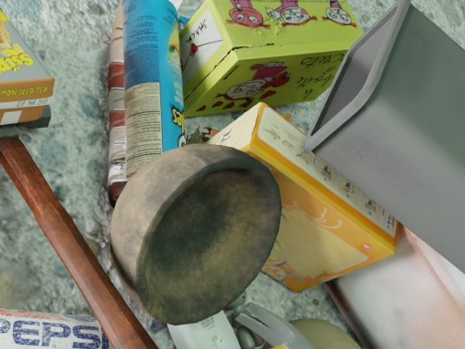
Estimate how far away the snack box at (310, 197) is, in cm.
75.9
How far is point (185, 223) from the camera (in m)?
0.61
